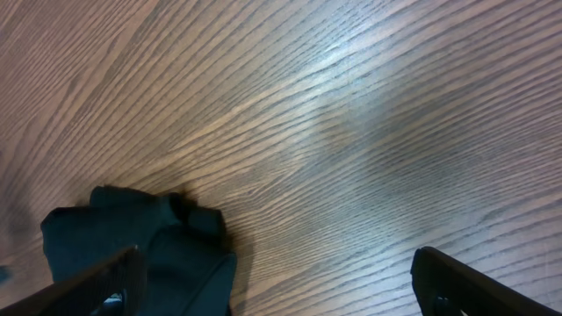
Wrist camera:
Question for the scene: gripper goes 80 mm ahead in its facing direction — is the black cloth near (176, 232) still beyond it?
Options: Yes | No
Yes
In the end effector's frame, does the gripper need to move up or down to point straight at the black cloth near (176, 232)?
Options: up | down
down
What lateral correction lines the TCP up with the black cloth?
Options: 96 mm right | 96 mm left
96 mm left
